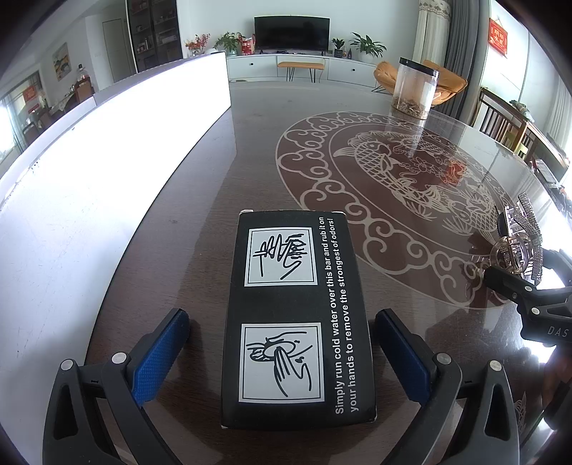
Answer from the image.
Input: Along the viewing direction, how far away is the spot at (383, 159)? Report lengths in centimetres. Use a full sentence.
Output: Seen from the camera, the spot at (383, 159) lies at a depth of 20.7 cm.
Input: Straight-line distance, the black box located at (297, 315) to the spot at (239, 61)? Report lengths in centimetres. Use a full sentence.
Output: The real-world distance between the black box located at (297, 315) and the spot at (239, 61) is approximately 293.3 cm.
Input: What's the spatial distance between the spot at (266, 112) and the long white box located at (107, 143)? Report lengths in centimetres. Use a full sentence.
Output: A straight line from the spot at (266, 112) to the long white box located at (107, 143) would be 24.3 cm long.
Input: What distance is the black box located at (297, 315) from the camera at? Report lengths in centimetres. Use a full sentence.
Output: The black box located at (297, 315) appears at a camera distance of 7.9 cm.
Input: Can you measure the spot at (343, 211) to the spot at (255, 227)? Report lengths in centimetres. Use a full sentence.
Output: From the spot at (343, 211) to the spot at (255, 227) it is 8.4 cm.
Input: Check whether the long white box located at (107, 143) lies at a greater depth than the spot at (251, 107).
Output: No.
